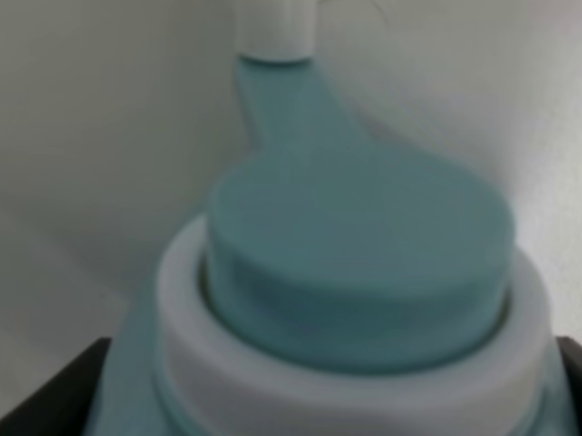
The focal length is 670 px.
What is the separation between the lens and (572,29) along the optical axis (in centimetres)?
11.3

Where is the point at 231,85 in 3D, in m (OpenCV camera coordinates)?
(-0.011, -0.024, 0.122)

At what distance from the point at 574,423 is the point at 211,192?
0.08 meters

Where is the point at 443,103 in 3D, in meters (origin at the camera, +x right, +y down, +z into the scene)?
(0.027, -0.021, 0.120)

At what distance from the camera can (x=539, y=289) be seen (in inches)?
5.51

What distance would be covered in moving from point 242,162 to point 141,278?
0.03 meters

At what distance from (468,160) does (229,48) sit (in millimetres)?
48

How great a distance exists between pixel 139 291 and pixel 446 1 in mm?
83

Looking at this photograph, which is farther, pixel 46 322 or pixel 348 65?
pixel 46 322

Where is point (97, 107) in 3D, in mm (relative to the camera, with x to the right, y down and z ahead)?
(-36, -20, 126)

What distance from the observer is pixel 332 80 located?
0.395 feet

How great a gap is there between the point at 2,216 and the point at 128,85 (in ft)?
0.13

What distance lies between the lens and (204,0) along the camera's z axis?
11.6cm

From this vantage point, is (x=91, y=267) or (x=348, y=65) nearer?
(x=348, y=65)

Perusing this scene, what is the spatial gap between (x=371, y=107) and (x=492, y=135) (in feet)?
0.07

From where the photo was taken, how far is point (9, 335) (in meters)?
0.15

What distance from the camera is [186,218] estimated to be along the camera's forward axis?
5.30 inches

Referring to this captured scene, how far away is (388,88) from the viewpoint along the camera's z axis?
120mm

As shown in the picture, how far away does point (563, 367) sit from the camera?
11.6cm

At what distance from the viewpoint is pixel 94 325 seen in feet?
0.48
